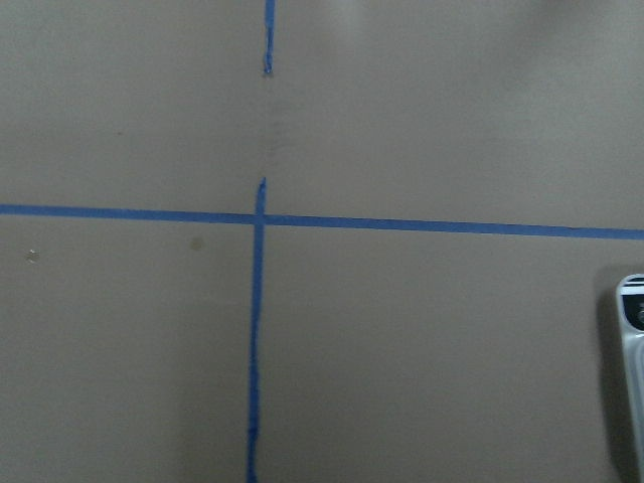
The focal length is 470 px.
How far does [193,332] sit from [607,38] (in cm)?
49.9

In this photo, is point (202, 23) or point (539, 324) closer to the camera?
point (539, 324)

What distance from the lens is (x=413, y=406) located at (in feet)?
1.42

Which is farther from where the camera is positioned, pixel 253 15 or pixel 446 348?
pixel 253 15

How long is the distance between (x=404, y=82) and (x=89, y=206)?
0.34 m

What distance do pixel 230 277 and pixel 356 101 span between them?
21.5 cm

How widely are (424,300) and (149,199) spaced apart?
28.9 cm

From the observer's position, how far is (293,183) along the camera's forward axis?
46.3cm

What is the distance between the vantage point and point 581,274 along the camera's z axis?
1.434 ft

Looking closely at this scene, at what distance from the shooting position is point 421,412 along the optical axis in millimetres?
432

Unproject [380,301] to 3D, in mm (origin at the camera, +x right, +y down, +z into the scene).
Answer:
(55, 54, 446)

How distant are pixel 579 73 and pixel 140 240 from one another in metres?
0.46

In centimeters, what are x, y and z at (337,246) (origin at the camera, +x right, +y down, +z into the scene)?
(1.5, 0.2, 45.4)

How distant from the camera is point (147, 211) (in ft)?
1.54

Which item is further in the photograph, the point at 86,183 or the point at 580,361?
the point at 86,183

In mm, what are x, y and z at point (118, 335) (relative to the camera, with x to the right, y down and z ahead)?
(-200, 89, 458)

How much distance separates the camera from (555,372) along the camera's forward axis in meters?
0.43

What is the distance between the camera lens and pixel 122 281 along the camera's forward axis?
463 mm

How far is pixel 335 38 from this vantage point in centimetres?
47.7

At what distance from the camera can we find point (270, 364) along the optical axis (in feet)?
1.46

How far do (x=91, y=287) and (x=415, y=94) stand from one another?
0.38 m
